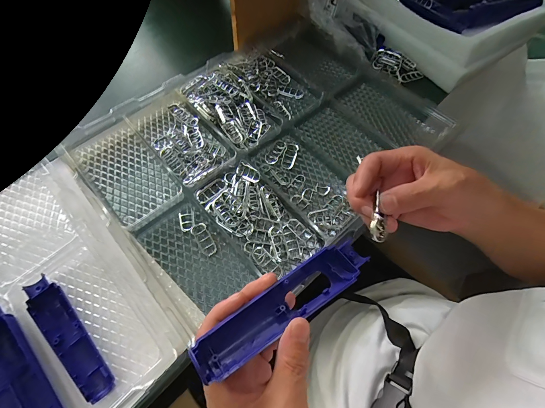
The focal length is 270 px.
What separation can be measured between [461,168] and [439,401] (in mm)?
213

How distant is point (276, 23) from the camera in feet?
1.92

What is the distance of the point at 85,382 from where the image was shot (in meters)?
0.31

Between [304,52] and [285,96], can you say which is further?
[304,52]

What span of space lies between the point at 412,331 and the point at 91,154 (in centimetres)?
54.7

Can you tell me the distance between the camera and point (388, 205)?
9.19 inches

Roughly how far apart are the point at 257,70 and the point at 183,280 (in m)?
0.43

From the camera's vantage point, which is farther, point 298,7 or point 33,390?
point 298,7

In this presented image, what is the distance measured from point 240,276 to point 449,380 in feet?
0.82

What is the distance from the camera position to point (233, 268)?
14.93 inches

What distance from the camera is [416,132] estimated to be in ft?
1.61

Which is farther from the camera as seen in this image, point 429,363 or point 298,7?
point 298,7

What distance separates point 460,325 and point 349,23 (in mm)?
602

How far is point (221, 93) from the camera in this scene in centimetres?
50.9

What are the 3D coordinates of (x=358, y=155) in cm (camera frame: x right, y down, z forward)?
(15.1, -8.5, 47.2)

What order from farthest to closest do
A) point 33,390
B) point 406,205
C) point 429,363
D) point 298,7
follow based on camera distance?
point 298,7 > point 33,390 > point 429,363 > point 406,205

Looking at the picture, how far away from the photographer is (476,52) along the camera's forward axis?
1.660 ft

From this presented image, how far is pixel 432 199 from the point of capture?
23.2 cm

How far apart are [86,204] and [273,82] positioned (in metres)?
0.40

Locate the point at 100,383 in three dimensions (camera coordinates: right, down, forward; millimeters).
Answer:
(-197, 205, 309)

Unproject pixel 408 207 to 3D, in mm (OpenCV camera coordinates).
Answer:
(117, 3, 233)

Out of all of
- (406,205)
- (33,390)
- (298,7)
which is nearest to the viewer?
(406,205)

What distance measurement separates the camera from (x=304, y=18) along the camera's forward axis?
0.57 metres
